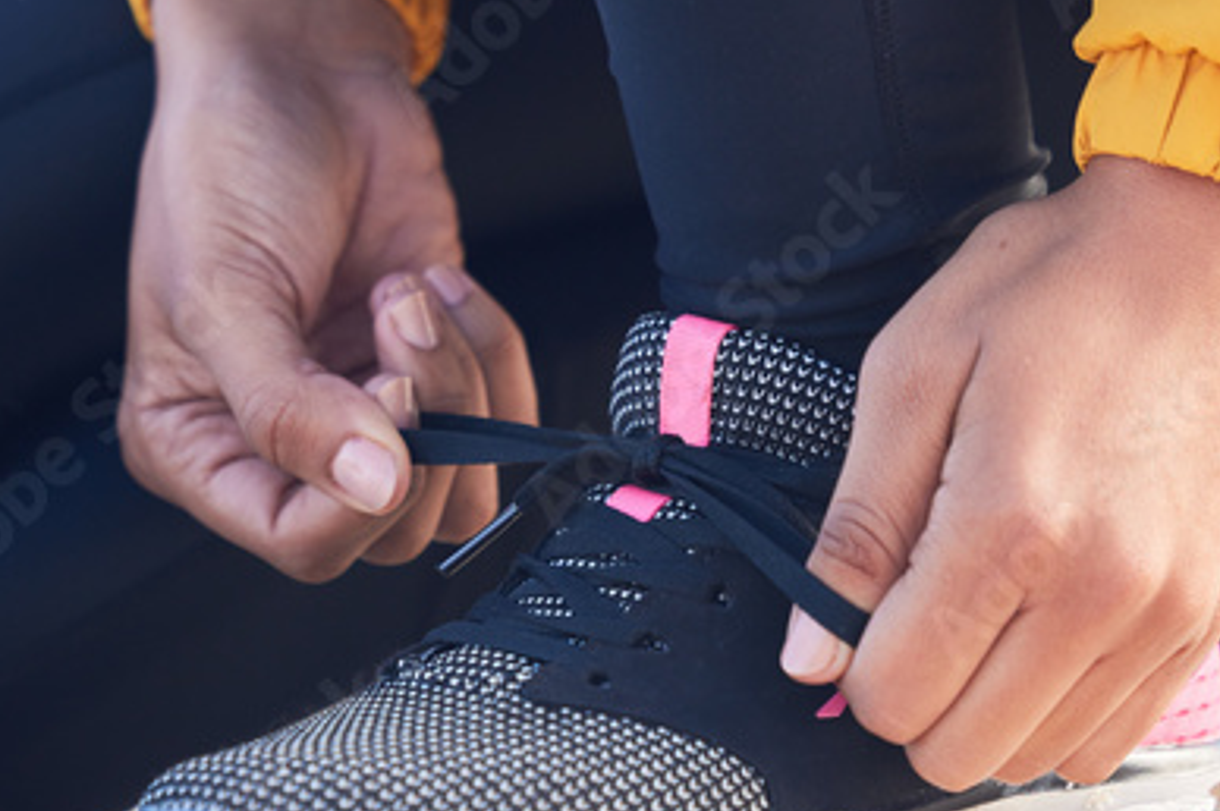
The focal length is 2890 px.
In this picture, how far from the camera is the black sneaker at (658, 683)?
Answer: 63.8 centimeters
